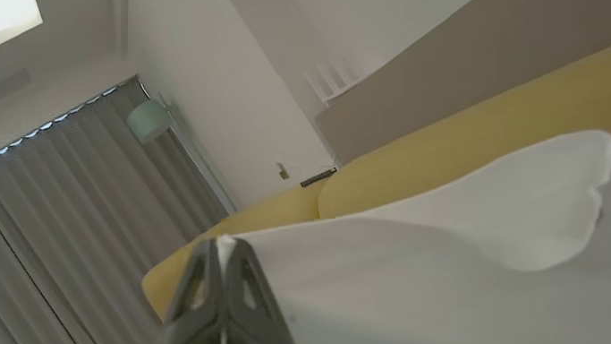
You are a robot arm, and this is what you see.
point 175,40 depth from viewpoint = 2.474 meters
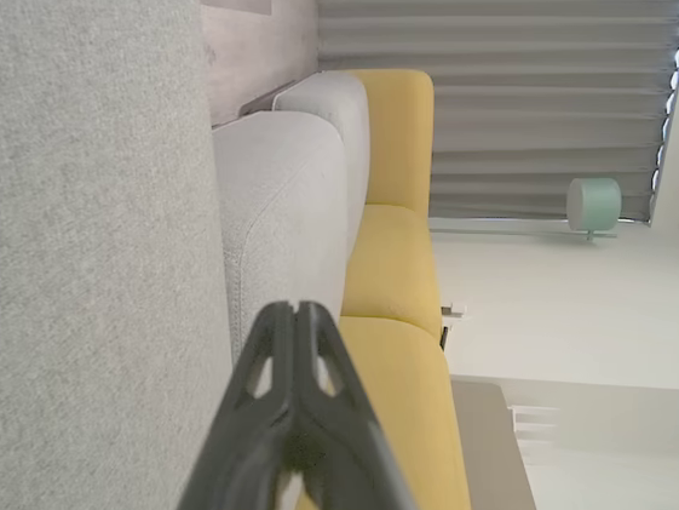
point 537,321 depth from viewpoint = 2.457 meters
